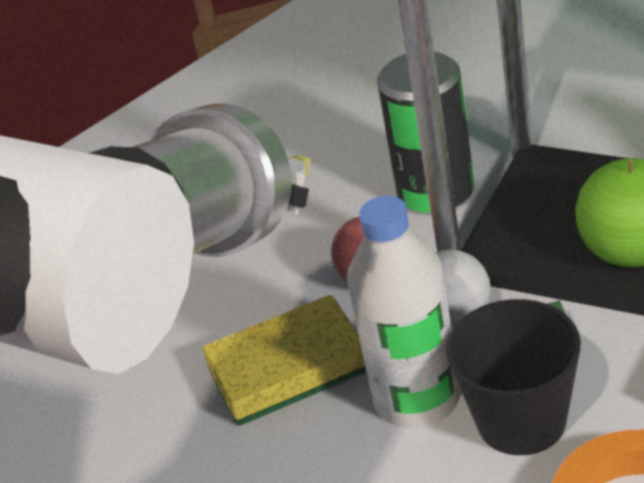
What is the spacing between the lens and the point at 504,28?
1.043 metres

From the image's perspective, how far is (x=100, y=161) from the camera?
54.7 centimetres

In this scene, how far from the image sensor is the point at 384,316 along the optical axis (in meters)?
0.854

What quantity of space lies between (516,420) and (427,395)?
0.074m

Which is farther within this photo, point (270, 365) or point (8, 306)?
point (270, 365)

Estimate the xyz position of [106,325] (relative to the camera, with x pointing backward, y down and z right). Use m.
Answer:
(-0.541, 0.034, -0.088)

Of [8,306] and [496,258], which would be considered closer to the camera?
[8,306]

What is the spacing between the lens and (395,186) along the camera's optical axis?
110.3cm

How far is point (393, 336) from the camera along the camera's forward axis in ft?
2.837

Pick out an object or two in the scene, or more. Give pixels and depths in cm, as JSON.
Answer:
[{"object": "cup", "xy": [516, 362], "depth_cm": 91.7}, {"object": "bottle", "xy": [402, 318], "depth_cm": 85.4}, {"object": "sponge", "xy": [285, 360], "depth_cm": 96.0}, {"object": "can", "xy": [408, 137], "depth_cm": 104.2}]

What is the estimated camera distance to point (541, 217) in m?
1.047

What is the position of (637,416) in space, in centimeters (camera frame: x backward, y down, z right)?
(-89.6, 11.9, 21.4)

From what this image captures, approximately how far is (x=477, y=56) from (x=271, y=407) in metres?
0.464

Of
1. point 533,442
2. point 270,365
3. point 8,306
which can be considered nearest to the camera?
point 8,306

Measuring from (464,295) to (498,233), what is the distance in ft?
0.355

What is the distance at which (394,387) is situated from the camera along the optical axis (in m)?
0.899

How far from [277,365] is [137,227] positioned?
423 millimetres

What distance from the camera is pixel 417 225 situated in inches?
42.78
